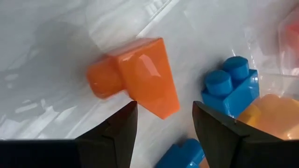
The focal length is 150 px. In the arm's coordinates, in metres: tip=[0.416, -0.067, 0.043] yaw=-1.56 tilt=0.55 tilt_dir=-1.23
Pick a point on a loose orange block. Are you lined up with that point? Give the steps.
Loose orange block: pixel (140, 77)
Spot straight below the gripper: (157, 106)
Offset right in the image ≈ -0.016 m
Offset up in the image ≈ 0.023 m
Image right, in the arm's axes = (cos(yaw), sin(yaw)) = (cos(-1.56), sin(-1.56)) = (0.011, -1.000)
Image up, in the arm's axes = (-sin(yaw), cos(yaw)) = (1.000, 0.011)
Move = offset right × image right + offset up × image up = -0.016 × (0.011, -1.000) + 0.023 × (1.000, 0.011) = (0.023, 0.016) m
Target = tip + move = (0.416, -0.067) + (0.023, 0.016) = (0.439, -0.051) m
Length of the move = √(0.023² + 0.016²) = 0.028 m
Lined up (within 0.02 m)? 0.028 ≥ 0.02, so no
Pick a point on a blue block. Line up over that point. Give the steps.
Blue block: pixel (231, 90)
Spot straight below the gripper: (157, 106)
Offset right in the image ≈ 0.097 m
Offset up in the image ≈ 0.000 m
Image right, in the arm's axes = (cos(yaw), sin(yaw)) = (cos(-1.56), sin(-1.56)) = (0.011, -1.000)
Image up, in the arm's axes = (-sin(yaw), cos(yaw)) = (1.000, 0.011)
Move = offset right × image right + offset up × image up = 0.097 × (0.011, -1.000) + 0.000 × (1.000, 0.011) = (0.001, -0.097) m
Target = tip + move = (0.416, -0.067) + (0.001, -0.097) = (0.417, -0.164) m
Length of the move = √(0.001² + (-0.097)²) = 0.097 m
Already lined up (within 0.02 m)? 0.097 ≥ 0.02, so no
